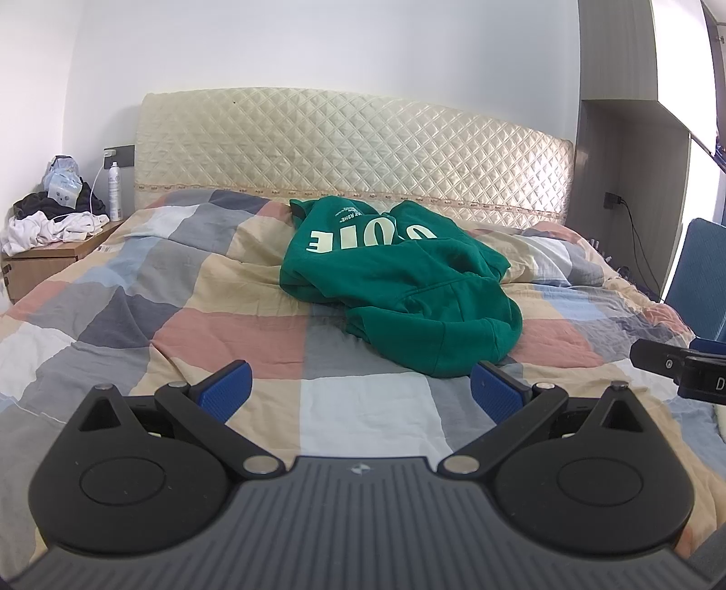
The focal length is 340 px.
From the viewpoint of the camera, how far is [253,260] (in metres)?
0.887

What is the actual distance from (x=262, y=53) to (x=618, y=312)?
1.594 meters

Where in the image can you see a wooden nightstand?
[49,258]

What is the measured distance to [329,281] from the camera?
0.674m

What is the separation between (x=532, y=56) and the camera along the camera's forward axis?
1.254 metres

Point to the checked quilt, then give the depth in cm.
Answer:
[190, 290], 71.6 cm

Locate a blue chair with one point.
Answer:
(699,277)

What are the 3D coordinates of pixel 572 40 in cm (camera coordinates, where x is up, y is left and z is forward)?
(134.7, -115.5, 121.3)

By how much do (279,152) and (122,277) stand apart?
72.4 centimetres

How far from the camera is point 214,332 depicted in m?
0.588

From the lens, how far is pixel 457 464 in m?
0.060

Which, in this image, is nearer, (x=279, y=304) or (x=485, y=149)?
(x=279, y=304)

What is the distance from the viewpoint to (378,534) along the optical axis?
43mm

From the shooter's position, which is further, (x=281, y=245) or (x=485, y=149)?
(x=485, y=149)

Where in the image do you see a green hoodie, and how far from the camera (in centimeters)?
[399,281], 68.9 centimeters

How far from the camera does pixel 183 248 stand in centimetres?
82.1

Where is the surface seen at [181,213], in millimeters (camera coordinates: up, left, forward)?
(236, 583, 967)

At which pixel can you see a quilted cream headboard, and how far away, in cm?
(353,149), 121.0 cm

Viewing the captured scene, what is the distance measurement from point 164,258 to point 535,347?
0.920 meters

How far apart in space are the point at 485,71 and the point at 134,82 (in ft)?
5.162

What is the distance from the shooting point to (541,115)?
1.376 m

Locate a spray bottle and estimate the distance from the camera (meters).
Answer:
(115,186), 1.109 meters

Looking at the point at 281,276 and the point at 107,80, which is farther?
the point at 107,80
